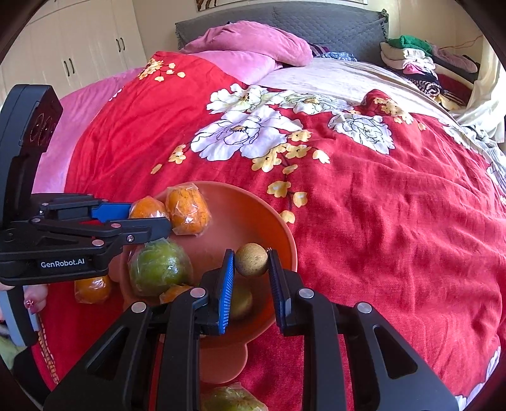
[request] If you read the photo like a line of Hebrew text, does the green fruit at pixel column 162, row 264 come after or before the middle?
a: before
b: after
[reply] b
[request] If a cover slid in from the right edge of the image, would the small tan round fruit at pixel column 250, row 260 be hidden after or before the green fruit at pixel column 162, row 264?
a: after
b: before
[reply] b
